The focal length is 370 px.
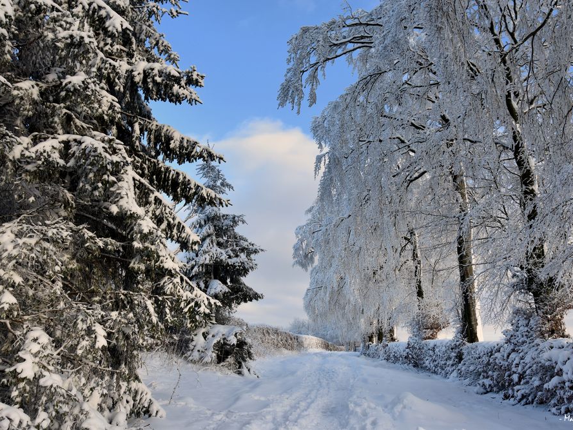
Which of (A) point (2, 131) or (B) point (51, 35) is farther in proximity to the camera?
(B) point (51, 35)

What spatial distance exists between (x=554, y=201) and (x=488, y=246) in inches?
98.2

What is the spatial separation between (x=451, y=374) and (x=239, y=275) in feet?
24.1

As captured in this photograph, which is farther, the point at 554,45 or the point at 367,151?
the point at 367,151

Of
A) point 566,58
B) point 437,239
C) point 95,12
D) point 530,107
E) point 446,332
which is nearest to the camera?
point 566,58

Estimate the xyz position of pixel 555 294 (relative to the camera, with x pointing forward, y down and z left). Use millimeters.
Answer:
(6406, 1388, -4720)

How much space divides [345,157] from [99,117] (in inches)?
181

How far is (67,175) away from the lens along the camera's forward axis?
5.44 metres

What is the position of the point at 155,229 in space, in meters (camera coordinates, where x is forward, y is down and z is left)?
(5.28, 0.20, 1.88)

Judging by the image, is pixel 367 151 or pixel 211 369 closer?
pixel 367 151

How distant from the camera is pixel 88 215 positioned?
18.9ft

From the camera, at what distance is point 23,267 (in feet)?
14.4

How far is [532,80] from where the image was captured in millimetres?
5151

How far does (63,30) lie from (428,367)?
537 inches

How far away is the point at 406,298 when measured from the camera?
13.2 metres

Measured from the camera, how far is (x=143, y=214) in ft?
16.9

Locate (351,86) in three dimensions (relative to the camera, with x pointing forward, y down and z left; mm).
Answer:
(7247, -2529, -1287)

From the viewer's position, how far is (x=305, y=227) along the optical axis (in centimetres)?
2407

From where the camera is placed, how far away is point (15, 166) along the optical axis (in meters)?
4.48

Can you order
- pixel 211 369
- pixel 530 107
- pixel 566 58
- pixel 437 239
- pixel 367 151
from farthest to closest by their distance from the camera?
pixel 211 369, pixel 437 239, pixel 367 151, pixel 530 107, pixel 566 58

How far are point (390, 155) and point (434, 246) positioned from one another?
9.02 ft

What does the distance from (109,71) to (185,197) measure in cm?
254

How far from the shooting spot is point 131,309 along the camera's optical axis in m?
5.65
